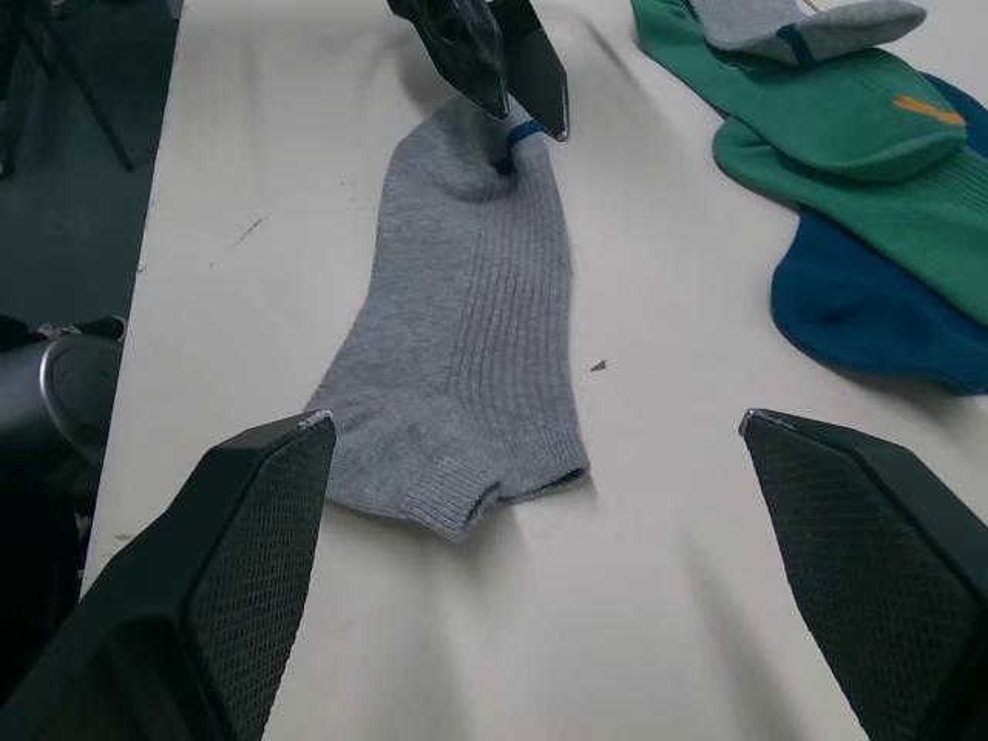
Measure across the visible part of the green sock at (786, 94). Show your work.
Physical size ≈ 15.8 cm
Endpoints: (659, 62), (964, 139)
Size in the image = √((964 − 659)² + (139 − 62)²) = 315 px
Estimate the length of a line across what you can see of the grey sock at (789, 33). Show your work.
Physical size ≈ 10.0 cm
Endpoints: (706, 33), (905, 33)
Size in the image = 905 − 706 = 199 px
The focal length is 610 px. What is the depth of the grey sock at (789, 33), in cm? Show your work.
Depth = focal length × physical size / size in the image = 610 × 10.0 / 199 = 30.7 cm
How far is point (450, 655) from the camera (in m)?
0.158
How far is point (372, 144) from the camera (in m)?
0.287
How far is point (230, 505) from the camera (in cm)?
6.6
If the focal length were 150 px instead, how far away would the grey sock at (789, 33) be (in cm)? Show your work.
Depth = focal length × physical size / size in the image = 150 × 10.0 / 199 = 7.5 cm
